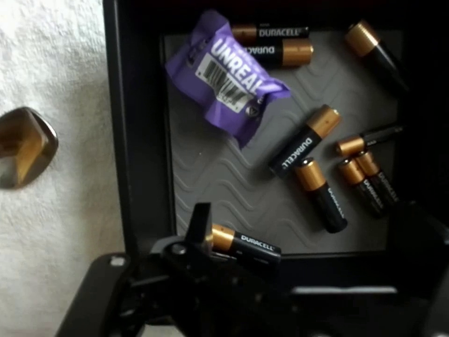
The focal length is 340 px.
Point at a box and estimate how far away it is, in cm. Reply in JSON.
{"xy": [439, 31], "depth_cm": 17.2}
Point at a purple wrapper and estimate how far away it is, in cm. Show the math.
Position in the image: (215, 73)
Endpoints: (188, 39), (261, 118)
Span in pixels = √((261 - 188)² + (118 - 39)²) = 108 px
Actual span ≈ 5.7 cm
Depth = focal length × actual span / span in pixels = 340 × 5.7 / 108 = 17.9 cm
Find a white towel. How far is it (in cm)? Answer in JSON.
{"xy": [24, 57], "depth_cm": 19.9}
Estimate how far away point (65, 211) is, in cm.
21.9
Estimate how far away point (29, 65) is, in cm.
20.1
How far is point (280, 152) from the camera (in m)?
0.198
